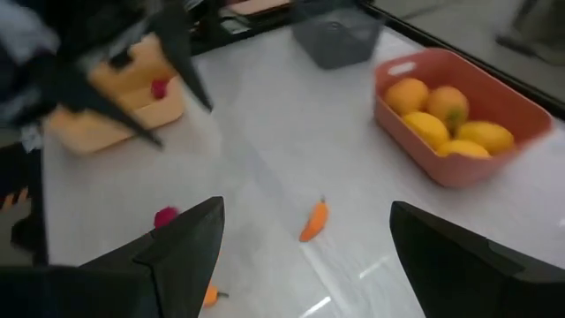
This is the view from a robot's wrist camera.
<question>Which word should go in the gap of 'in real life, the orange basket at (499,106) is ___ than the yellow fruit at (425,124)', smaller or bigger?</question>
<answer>bigger</answer>
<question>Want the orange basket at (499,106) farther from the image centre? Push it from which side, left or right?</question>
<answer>left</answer>
